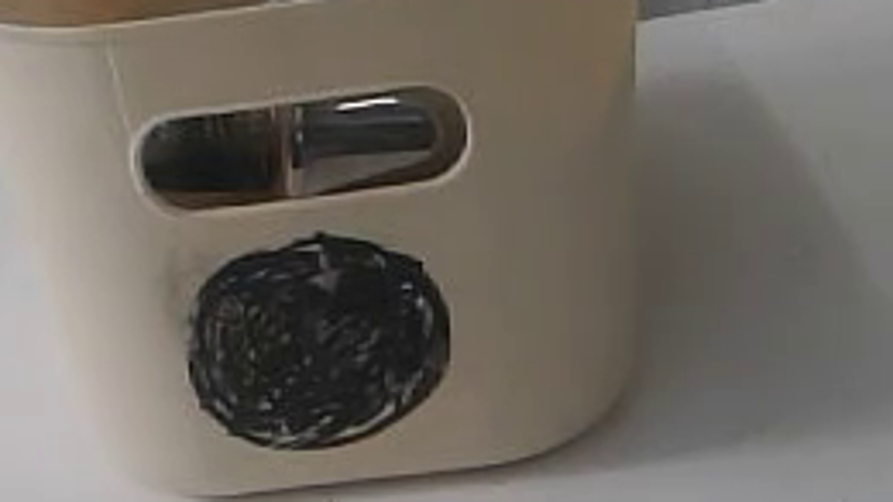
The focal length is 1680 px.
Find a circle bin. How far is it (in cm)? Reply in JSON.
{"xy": [407, 328], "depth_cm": 42.1}
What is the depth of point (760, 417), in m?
0.457
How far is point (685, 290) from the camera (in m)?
0.520
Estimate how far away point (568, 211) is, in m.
0.411
